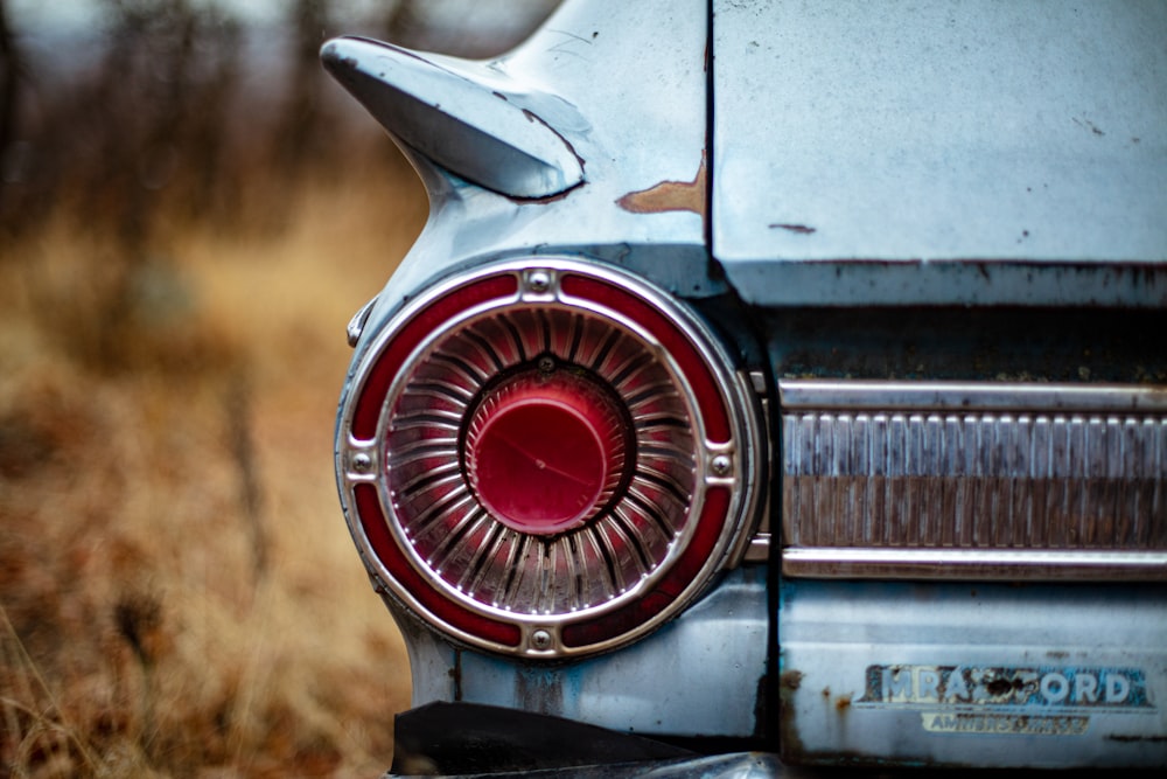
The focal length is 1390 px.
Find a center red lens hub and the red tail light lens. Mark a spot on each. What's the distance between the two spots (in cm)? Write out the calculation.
Center red lens hub: pixel (545, 450), depth ≈ 65.7 cm
Red tail light lens: pixel (544, 459), depth ≈ 65.7 cm
Gap across the image ≈ 0.4 cm
Depth gap = 65.7 - 65.7 = 0.0 cm
Total distance = √(gap across the image² + depth gap²) = √(0.4² + 0.0²) = 0.4 cm
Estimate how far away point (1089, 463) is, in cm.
64.7
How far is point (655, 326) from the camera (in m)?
0.65
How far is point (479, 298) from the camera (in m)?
0.65
